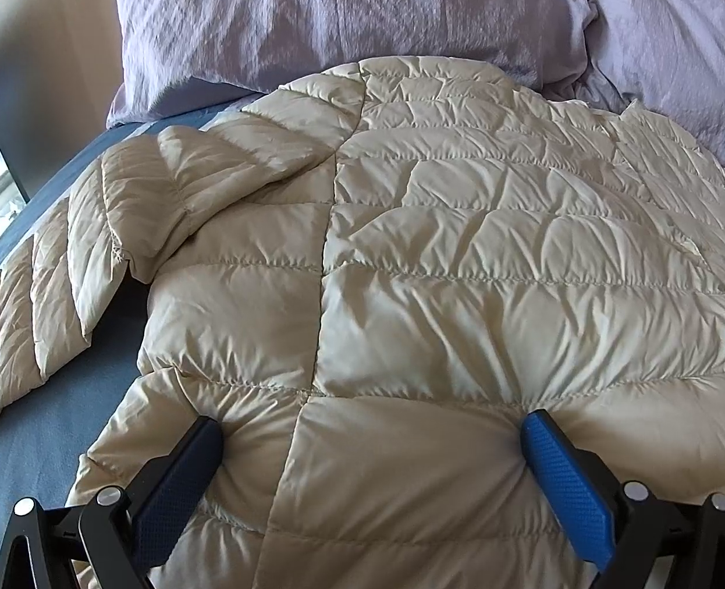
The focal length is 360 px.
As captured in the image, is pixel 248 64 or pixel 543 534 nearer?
pixel 543 534

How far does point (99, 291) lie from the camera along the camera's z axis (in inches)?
4.64

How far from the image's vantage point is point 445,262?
0.122 m

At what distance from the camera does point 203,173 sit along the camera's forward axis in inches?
6.46

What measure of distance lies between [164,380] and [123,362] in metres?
0.052

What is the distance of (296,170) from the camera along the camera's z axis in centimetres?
17.4

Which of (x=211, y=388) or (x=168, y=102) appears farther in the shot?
(x=168, y=102)

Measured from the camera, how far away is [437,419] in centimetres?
8.7

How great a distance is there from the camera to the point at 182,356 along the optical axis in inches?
4.11

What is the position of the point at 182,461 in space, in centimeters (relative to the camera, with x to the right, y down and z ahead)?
(-4.3, 3.9, 7.1)

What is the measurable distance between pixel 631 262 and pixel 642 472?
0.087m

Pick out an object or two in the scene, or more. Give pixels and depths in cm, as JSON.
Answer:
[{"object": "jacket", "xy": [490, 287], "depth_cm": 11.3}]

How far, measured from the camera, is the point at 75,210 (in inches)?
6.44

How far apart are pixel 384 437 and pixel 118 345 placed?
0.422ft

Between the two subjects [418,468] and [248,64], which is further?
[248,64]

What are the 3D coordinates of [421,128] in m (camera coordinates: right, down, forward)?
(0.035, -0.102, 0.201)

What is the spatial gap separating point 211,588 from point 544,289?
0.440 feet

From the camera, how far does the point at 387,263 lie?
0.122 meters
